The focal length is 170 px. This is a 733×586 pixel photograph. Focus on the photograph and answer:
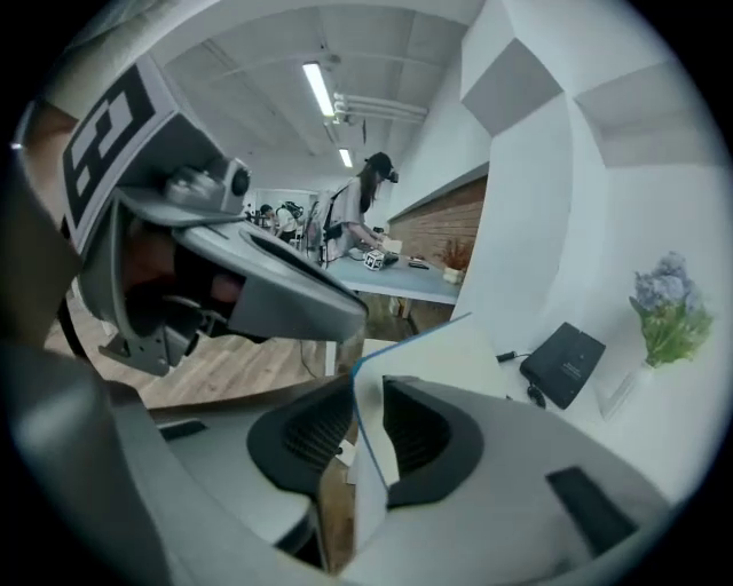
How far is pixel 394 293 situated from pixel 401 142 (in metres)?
3.497

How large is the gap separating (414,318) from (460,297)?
1189 mm

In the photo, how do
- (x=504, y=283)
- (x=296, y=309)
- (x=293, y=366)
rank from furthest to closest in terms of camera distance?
(x=293, y=366)
(x=504, y=283)
(x=296, y=309)

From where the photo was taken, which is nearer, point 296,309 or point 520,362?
point 296,309

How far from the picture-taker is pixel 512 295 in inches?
16.03

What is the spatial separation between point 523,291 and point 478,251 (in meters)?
0.292

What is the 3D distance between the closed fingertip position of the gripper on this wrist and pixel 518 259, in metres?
0.543

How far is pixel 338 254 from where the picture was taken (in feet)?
3.841

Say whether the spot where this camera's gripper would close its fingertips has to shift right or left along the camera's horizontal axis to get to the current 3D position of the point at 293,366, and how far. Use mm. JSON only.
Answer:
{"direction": "left", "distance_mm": 519}

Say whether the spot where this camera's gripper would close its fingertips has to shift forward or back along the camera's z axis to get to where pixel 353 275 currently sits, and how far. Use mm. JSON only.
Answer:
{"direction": "forward", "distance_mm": 686}

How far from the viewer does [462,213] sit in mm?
1096

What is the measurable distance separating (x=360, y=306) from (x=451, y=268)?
92.9 cm

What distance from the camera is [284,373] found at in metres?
1.023

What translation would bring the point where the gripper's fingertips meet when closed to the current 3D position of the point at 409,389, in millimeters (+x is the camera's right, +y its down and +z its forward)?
(29, 1, -22)

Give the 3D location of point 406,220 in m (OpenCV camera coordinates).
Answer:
(0.680, -1.288, 2.973)

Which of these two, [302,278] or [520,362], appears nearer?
[302,278]

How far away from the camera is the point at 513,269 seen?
0.415 metres

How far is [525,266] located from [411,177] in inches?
97.60

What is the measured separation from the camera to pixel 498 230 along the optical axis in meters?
0.491

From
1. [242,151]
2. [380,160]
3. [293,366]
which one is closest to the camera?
[380,160]

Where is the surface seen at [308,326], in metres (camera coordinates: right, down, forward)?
(-0.029, 0.017, 0.080)

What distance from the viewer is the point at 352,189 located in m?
0.971

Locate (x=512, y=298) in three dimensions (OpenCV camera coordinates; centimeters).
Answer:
(40.9, 2.1, 40.6)

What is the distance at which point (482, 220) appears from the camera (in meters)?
0.589

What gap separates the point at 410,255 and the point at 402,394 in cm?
243.4

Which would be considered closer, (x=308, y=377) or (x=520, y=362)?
(x=520, y=362)

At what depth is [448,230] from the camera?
1.297 metres
